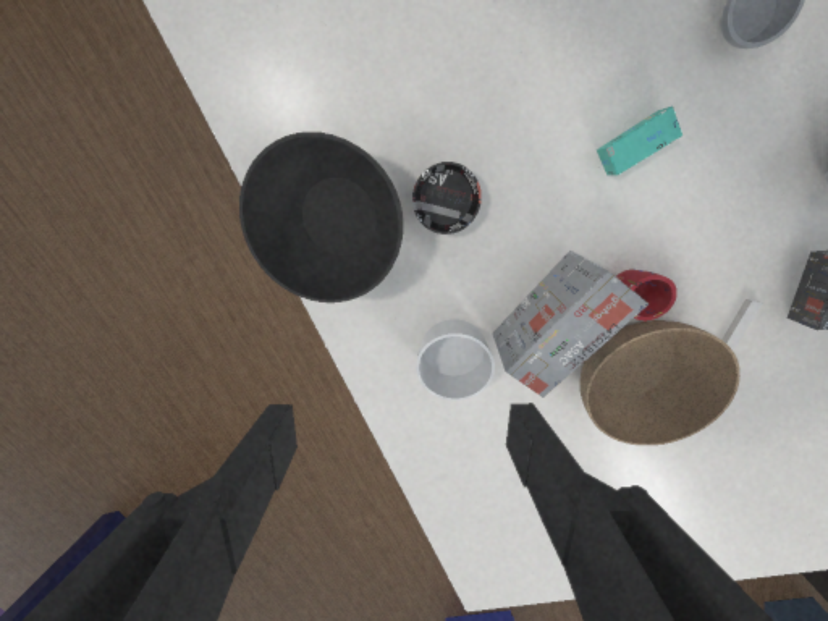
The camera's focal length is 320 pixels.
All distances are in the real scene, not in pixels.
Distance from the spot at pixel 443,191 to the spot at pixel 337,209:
0.112 metres
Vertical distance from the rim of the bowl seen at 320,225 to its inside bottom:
0.058 metres
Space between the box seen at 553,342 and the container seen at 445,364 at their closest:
0.008 metres
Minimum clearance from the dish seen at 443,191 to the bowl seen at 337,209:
0.015 metres
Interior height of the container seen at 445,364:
0.042 metres
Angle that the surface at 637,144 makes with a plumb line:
90 degrees
